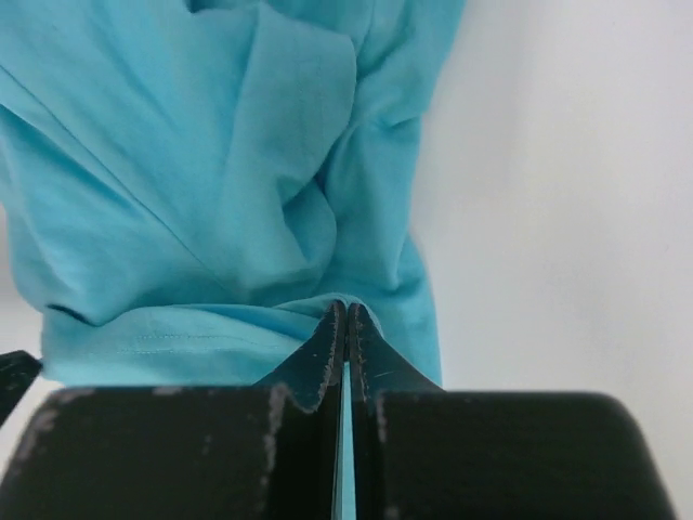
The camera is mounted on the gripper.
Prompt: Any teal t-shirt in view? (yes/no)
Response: yes

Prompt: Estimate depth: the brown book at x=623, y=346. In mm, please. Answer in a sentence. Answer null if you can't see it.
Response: null

